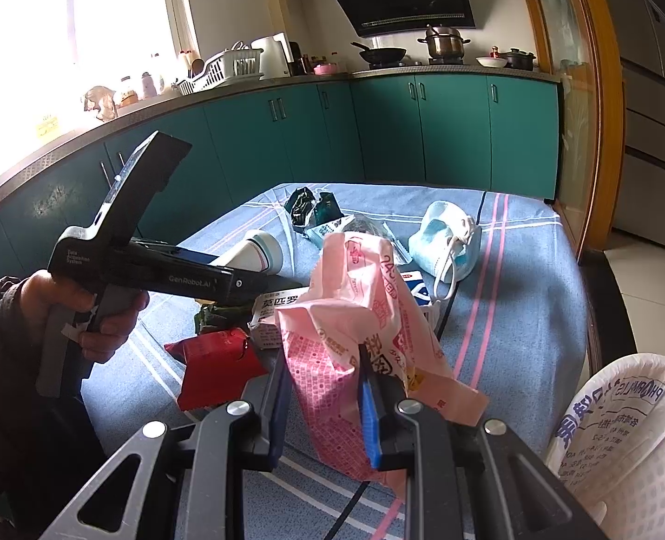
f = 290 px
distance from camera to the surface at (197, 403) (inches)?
The estimated depth of the surface at (197, 403) from the camera is 6.2 in.

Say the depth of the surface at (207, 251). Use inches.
The range from the camera to the surface at (207, 251) is 15.3 in.

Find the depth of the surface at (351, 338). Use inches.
The surface at (351, 338) is at a depth of 4.2 in.

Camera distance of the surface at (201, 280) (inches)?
The camera sees the surface at (201, 280) at a depth of 6.6 in.

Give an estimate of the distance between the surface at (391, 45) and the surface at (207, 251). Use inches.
The distance of the surface at (391, 45) from the surface at (207, 251) is about 84.0 in.

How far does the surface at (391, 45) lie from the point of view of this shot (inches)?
The estimated depth of the surface at (391, 45) from the camera is 63.1 in.

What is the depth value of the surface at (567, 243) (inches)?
Along the camera's viewing axis, the surface at (567, 243) is 8.6 in out.

